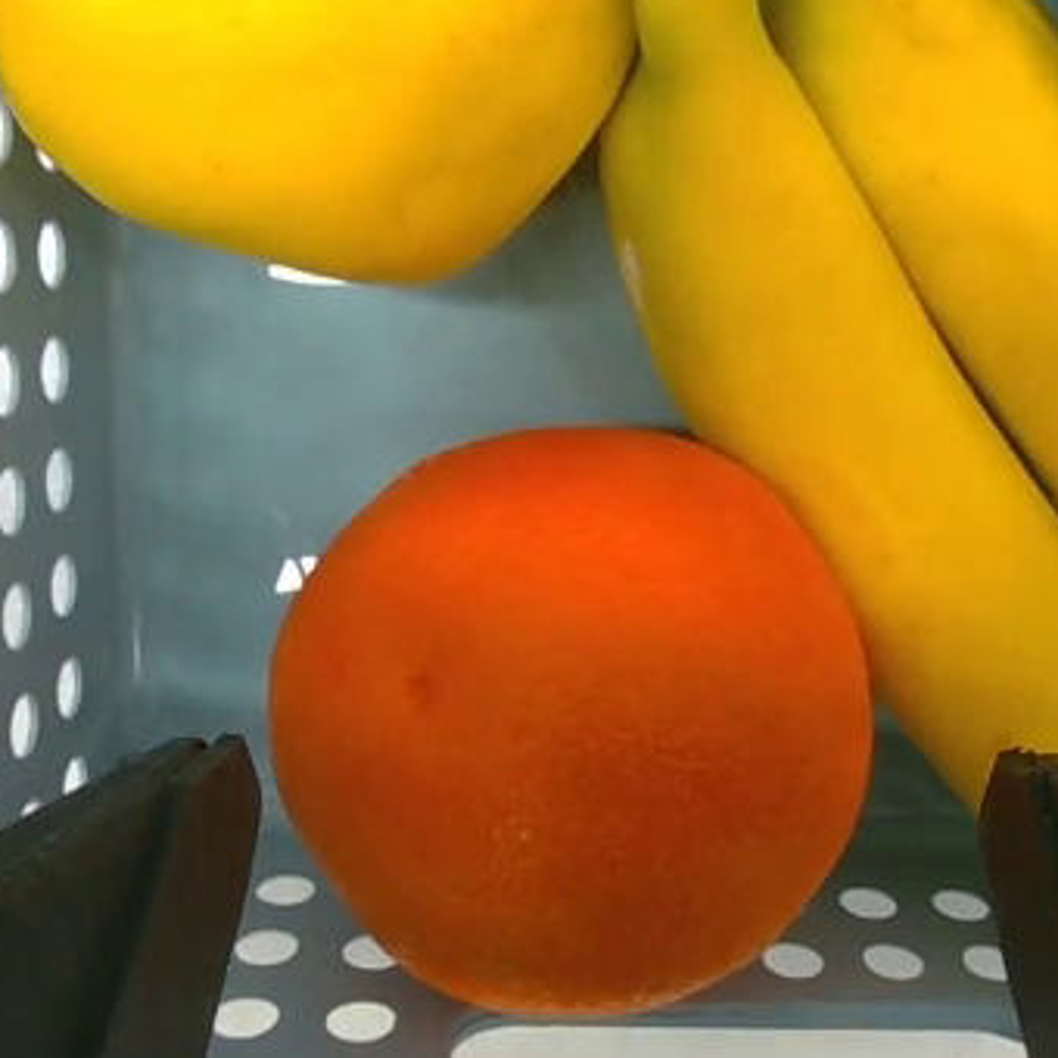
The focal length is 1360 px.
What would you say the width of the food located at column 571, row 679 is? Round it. 7 centimeters
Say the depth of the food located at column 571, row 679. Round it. 15 centimeters
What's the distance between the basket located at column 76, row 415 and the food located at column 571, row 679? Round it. 9 centimeters
